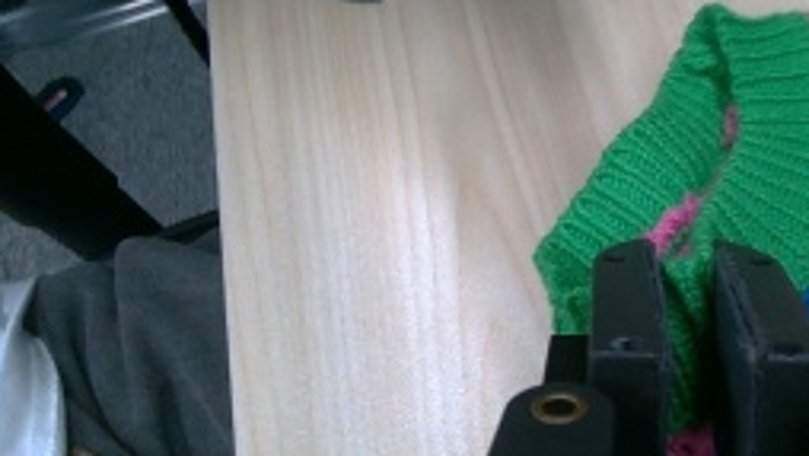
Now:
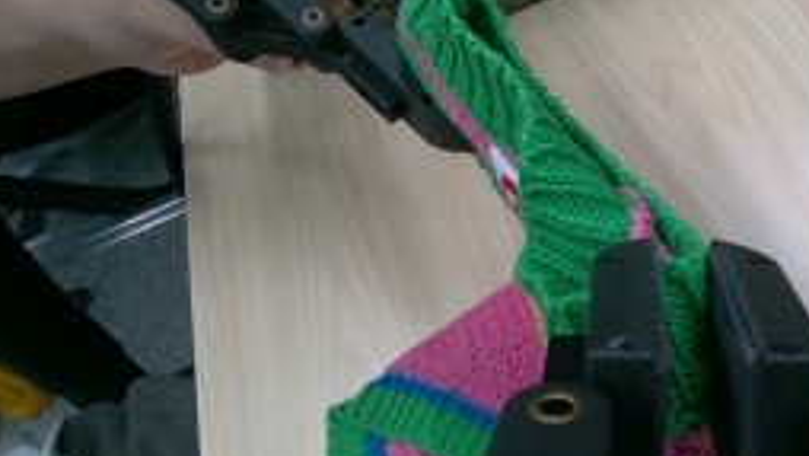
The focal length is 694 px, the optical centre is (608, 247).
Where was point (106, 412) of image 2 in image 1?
[91, 280]
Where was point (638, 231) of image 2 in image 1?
moved
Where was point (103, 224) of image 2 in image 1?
[95, 5]
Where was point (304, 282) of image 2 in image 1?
[408, 171]
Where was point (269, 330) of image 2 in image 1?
[350, 245]
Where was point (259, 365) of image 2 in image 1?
[335, 304]
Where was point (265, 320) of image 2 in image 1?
[344, 227]
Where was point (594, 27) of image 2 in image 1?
out of view
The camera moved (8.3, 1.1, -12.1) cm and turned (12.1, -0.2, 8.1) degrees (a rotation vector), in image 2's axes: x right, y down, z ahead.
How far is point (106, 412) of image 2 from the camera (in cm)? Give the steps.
Same point in image 1: (91, 280)
Lens distortion: small
Without the rotation = (91, 280) rotated by (-12.1, 0.2, -8.1) degrees = (93, 507)
Parallax in y = 507 - 412 = 95 px
Pixels from centre = 507 - 247 = 260 px
Depth = (focal length * move down - pixels from centre * move ahead) / parallax = (694 * 1.1 - 260 * (-12.1)) / 95 = (763.4 - (-3146)) / 95 = 3909.4 / 95 = 41.2 cm
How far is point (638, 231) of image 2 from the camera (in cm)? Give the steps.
Same point in image 1: it moved, so can't triangulate
Depth by eye ≈ 11.3 cm
